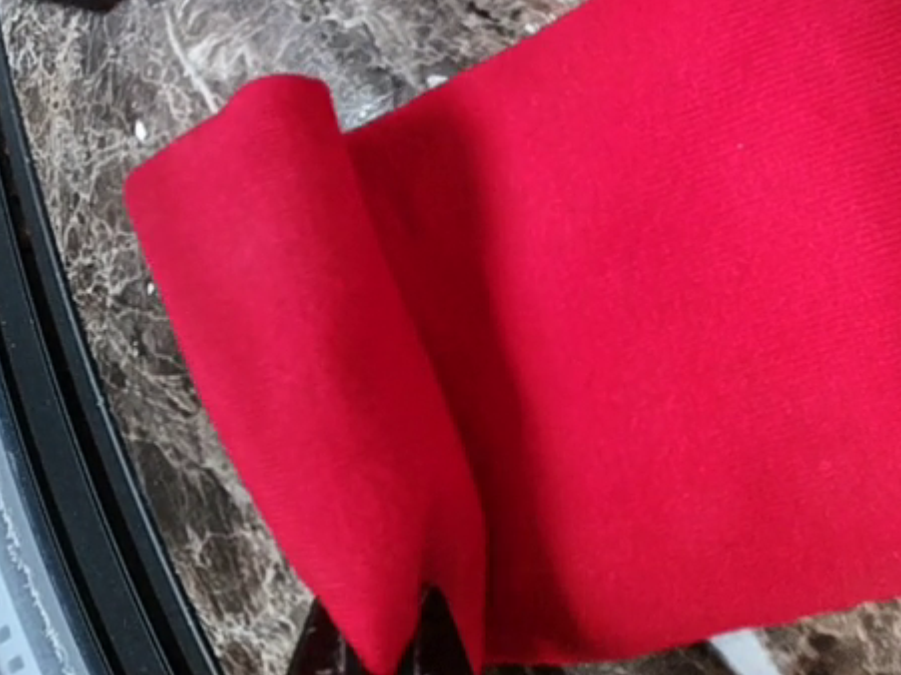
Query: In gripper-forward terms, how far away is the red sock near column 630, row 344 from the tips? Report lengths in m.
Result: 0.011 metres
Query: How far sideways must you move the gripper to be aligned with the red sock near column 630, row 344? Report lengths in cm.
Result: 2.6 centimetres right
